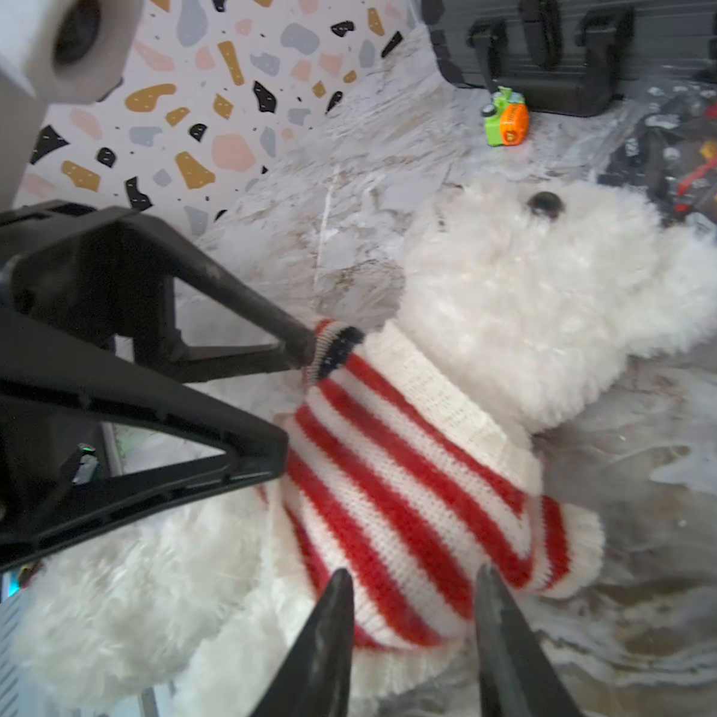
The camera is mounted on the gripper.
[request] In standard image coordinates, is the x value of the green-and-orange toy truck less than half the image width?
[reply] No
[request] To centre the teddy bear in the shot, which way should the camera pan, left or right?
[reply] Right
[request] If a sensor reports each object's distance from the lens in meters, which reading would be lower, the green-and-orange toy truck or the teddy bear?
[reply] The teddy bear
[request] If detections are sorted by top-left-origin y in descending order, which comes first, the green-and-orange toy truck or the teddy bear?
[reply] The teddy bear
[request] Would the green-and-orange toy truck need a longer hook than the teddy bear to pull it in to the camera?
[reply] Yes
